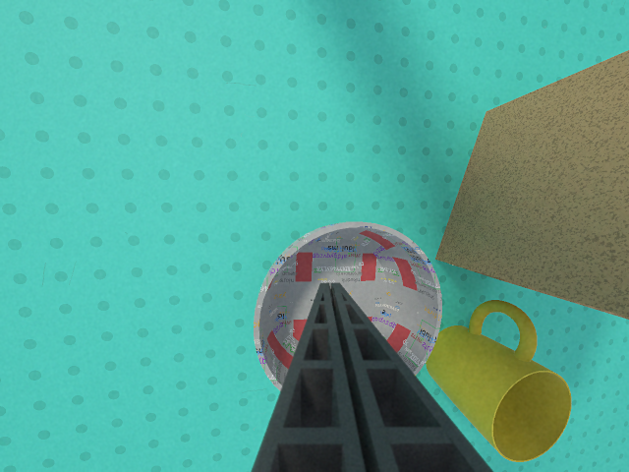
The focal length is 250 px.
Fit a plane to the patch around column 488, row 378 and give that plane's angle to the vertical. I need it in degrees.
1
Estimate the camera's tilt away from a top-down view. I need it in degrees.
13
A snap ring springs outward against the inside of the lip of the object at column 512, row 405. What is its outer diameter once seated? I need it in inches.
2.7
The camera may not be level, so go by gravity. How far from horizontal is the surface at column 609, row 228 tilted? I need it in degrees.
90
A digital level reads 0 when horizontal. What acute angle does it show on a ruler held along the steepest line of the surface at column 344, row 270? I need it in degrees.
0
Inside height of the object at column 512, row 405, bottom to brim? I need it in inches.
2.8
